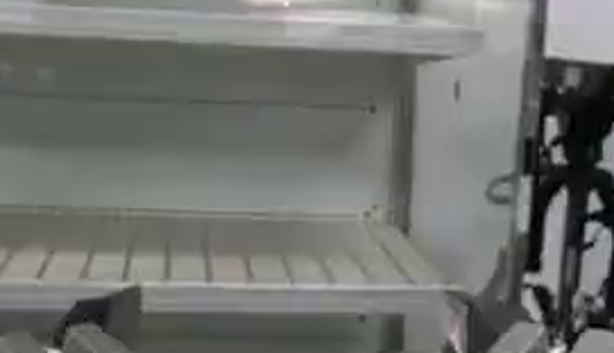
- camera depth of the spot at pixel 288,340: 4.6 ft
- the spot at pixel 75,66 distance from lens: 4.2 ft
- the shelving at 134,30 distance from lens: 3.1 ft
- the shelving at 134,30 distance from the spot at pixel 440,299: 1.8 ft
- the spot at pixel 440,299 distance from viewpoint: 3.5 ft
